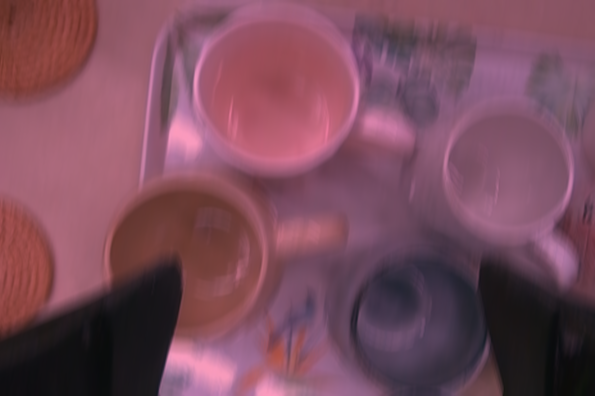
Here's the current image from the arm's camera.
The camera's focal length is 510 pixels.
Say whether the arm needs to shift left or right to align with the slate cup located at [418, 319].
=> right
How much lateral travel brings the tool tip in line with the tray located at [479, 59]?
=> 0.110 meters right
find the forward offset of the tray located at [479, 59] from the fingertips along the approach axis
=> 0.242 meters
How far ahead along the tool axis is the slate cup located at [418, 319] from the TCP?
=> 0.081 meters
